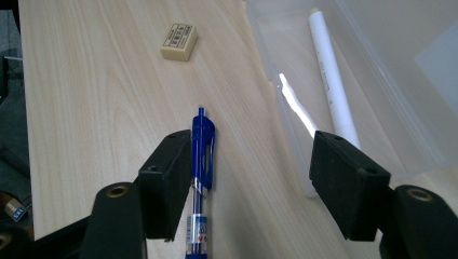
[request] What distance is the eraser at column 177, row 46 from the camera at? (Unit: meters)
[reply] 0.192 meters
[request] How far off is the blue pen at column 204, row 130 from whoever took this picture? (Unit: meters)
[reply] 0.158 meters
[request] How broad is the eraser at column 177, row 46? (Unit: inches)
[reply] 0.9 inches
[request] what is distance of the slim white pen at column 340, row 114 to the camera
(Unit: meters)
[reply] 0.156 meters
